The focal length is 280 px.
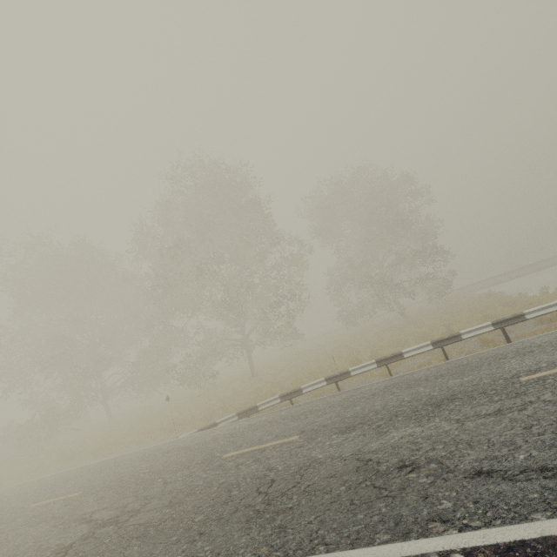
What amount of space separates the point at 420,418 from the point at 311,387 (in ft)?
17.9

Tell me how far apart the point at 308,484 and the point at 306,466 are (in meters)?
0.58

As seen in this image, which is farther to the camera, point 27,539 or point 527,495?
point 27,539

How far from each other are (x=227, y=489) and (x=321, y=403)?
456 cm

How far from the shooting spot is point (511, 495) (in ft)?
10.9

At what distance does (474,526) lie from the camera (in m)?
3.12

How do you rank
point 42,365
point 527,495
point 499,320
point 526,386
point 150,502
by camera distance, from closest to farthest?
1. point 527,495
2. point 526,386
3. point 150,502
4. point 499,320
5. point 42,365

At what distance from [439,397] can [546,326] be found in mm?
6050

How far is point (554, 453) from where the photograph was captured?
3.69 meters

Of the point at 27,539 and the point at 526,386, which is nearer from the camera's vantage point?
the point at 526,386

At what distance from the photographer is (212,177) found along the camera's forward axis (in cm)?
2239

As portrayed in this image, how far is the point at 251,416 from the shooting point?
11969 millimetres

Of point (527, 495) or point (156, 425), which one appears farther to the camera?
point (156, 425)

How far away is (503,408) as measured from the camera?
5.11m

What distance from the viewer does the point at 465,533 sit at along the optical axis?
3078mm

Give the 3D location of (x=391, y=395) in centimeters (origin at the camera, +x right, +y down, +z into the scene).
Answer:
(316, 328, 780)

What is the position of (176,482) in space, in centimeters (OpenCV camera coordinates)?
(-256, 510, 696)

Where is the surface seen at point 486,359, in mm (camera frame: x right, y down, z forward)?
(6052, 2363, 8086)

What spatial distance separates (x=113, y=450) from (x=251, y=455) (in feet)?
40.8

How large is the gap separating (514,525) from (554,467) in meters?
1.09

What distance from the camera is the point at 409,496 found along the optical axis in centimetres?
386

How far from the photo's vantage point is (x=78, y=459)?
15.6m

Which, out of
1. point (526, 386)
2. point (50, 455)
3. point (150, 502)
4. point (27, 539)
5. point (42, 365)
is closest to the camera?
point (526, 386)
